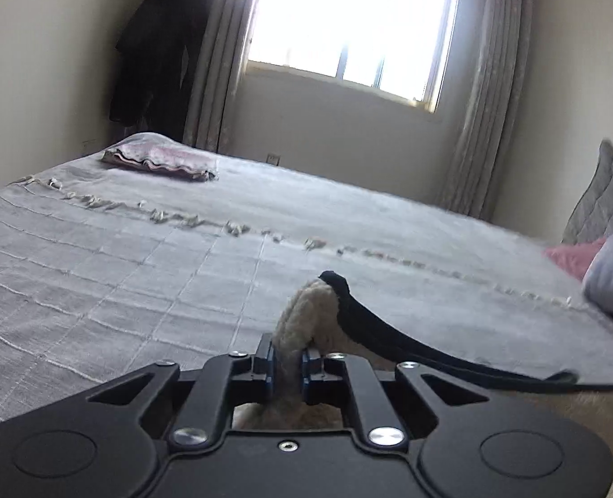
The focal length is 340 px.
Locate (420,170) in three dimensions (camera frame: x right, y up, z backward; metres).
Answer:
(0.774, 0.530, -2.118)

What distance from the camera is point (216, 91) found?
178.0 centimetres

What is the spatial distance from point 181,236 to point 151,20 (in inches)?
65.95

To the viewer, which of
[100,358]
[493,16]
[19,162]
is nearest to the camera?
[100,358]

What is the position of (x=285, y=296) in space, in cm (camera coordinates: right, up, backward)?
(-2.4, -5.4, -38.2)

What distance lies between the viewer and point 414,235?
2.561ft

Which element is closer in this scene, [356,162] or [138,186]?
[138,186]

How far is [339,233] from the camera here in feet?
2.097

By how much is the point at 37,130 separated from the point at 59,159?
0.776 feet

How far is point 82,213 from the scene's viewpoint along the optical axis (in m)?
0.447

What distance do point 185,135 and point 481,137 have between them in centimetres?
189.3

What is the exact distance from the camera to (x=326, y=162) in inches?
83.27

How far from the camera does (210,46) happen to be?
5.434 ft

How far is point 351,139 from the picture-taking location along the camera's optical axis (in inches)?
81.44

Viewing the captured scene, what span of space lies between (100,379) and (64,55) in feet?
5.296

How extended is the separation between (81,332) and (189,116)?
187.2 cm

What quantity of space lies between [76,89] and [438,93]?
2177 mm

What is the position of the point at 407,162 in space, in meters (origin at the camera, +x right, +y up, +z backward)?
(0.676, 0.577, -2.108)

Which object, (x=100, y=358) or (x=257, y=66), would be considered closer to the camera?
(x=100, y=358)

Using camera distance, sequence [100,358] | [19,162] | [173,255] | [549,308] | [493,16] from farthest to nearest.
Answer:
[493,16], [19,162], [549,308], [173,255], [100,358]

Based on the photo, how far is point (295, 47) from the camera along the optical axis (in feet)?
6.379

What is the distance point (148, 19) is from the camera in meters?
1.357

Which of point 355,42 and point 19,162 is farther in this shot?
point 355,42
